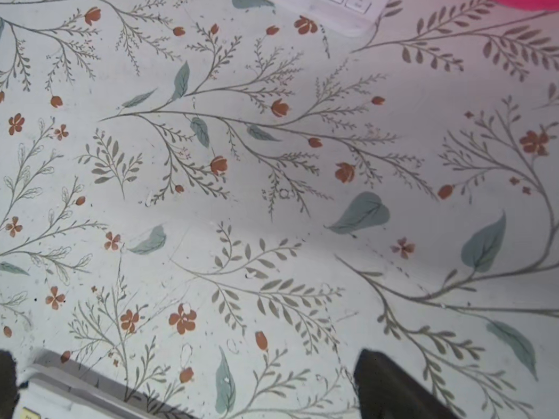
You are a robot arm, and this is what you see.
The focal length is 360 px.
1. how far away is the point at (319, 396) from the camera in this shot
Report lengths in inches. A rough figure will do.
9 in
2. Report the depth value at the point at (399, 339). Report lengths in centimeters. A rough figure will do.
22 cm
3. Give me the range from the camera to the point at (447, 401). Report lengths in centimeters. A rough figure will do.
22 cm
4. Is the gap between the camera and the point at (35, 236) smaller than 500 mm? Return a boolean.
True
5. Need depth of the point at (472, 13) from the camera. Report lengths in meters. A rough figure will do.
0.25 m
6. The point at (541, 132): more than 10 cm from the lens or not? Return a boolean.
True
